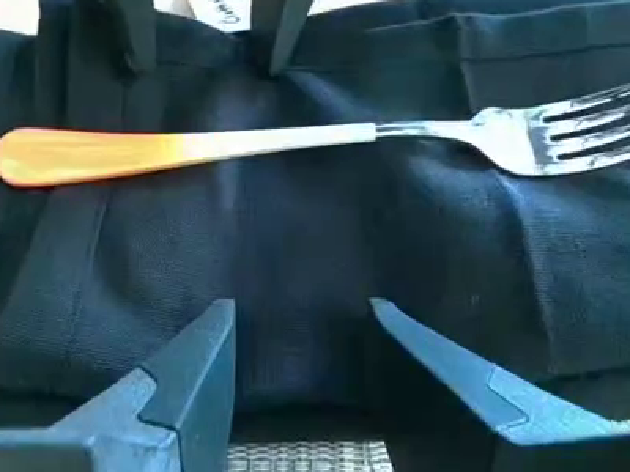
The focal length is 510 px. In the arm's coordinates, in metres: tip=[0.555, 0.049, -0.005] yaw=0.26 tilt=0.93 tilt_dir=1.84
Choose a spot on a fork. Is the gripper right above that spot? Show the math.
Fork: at (550, 139)
Where the gripper would land: (308, 326)
Offset right in the picture ≈ 0.063 m
Offset up in the picture ≈ 0.047 m
Picture right, in the arm's axes = (cos(yaw), sin(yaw)) = (cos(0.26), sin(0.26)) = (0.966, 0.257)
Picture up, in the arm's axes = (-sin(yaw), cos(yaw)) = (-0.257, 0.966)
Move = offset right × picture right + offset up × picture up = 0.063 × (0.966, 0.257) + 0.047 × (-0.257, 0.966) = (0.049, 0.062) m
Target = tip + move = (0.555, 0.049) + (0.049, 0.062) = (0.604, 0.111) m
Length of the move = √(0.049² + 0.062²) = 0.079 m
Lined up (within 0.02 m)? 0.079 ≥ 0.02, so no
